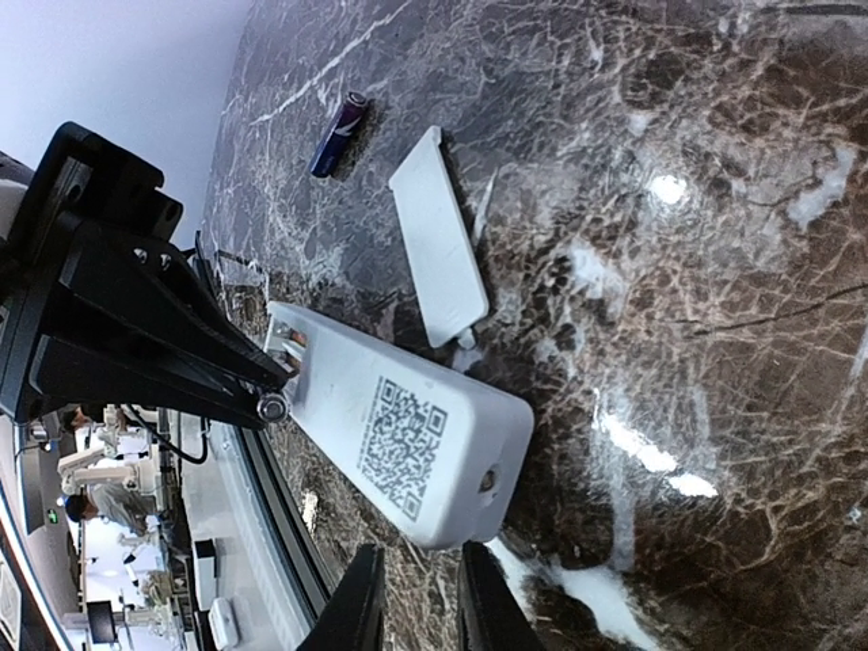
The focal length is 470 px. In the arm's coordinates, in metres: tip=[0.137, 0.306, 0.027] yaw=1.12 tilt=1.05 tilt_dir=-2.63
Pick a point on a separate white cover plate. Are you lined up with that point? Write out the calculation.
Separate white cover plate: pixel (453, 301)
Spot straight below the gripper: (492, 541)
Offset right in the picture ≈ -0.011 m
Offset up in the picture ≈ 0.060 m
Picture right, in the arm's axes = (cos(yaw), sin(yaw)) = (cos(1.12), sin(1.12)) = (0.436, 0.900)
Picture up, in the arm's axes = (-sin(yaw), cos(yaw)) = (-0.900, 0.436)
Move = offset right × picture right + offset up × picture up = -0.011 × (0.436, 0.900) + 0.060 × (-0.900, 0.436) = (-0.059, 0.016) m
Target = tip + move = (0.137, 0.306) + (-0.059, 0.016) = (0.078, 0.322) m
Length of the move = √((-0.059)² + 0.016²) = 0.061 m
Lined up (within 0.02 m)? 0.061 ≥ 0.02, so no
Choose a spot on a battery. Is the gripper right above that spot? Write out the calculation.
Battery: pixel (345, 125)
Spot straight below the gripper: (492, 541)
Offset right in the picture ≈ -0.075 m
Offset up in the picture ≈ 0.139 m
Picture right, in the arm's axes = (cos(yaw), sin(yaw)) = (cos(1.12), sin(1.12)) = (0.436, 0.900)
Picture up, in the arm's axes = (-sin(yaw), cos(yaw)) = (-0.900, 0.436)
Move = offset right × picture right + offset up × picture up = -0.075 × (0.436, 0.900) + 0.139 × (-0.900, 0.436) = (-0.158, -0.007) m
Target = tip + move = (0.137, 0.306) + (-0.158, -0.007) = (-0.021, 0.299) m
Length of the move = √((-0.158)² + (-0.007)²) = 0.158 m
Lined up (within 0.02 m)? 0.158 ≥ 0.02, so no
